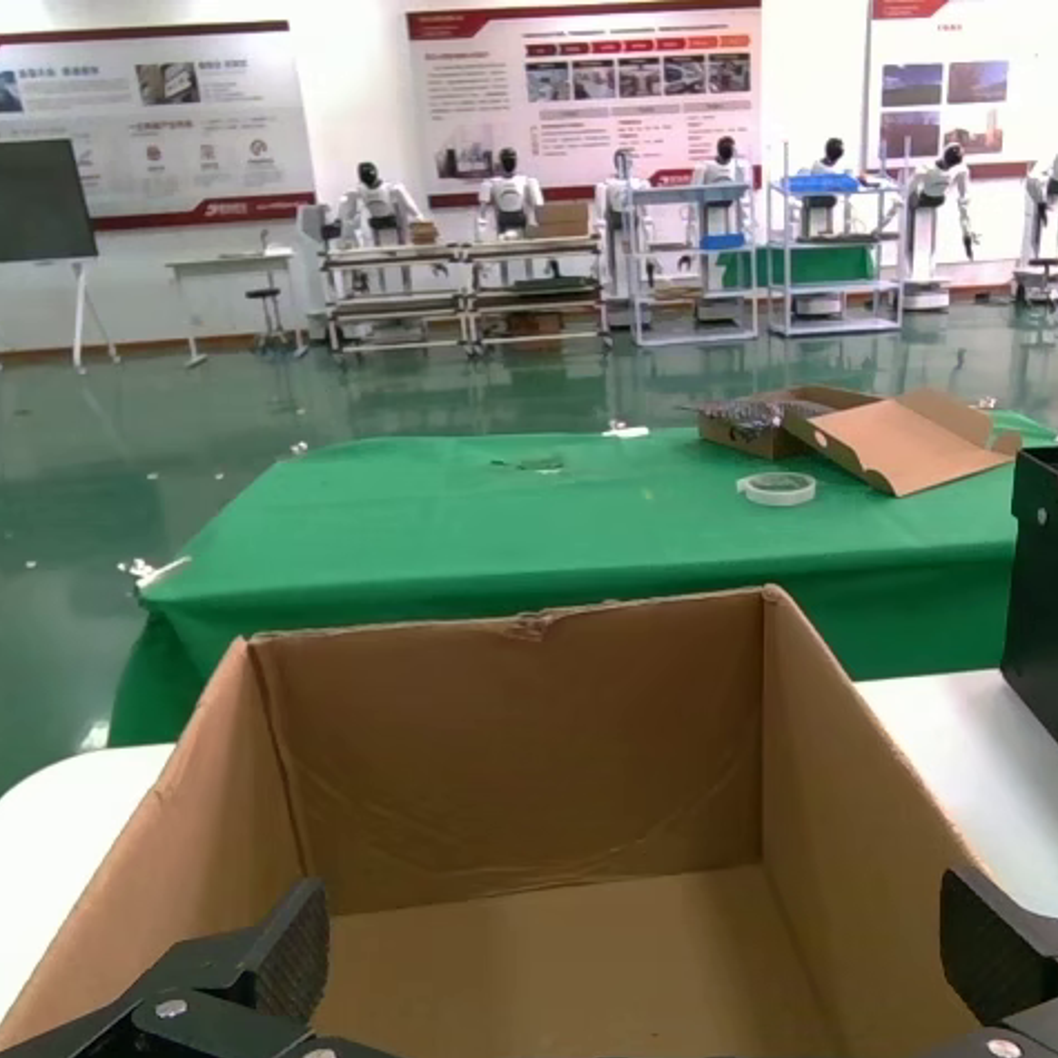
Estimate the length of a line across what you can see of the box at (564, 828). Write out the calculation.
True size ≈ 25.5 cm
Opposite edges: (123, 833), (949, 825)
Apparent size = √((949 - 123)² + (833 - 825)²) = 826 px
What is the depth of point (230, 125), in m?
6.490
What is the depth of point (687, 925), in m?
0.417
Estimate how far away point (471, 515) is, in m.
1.064
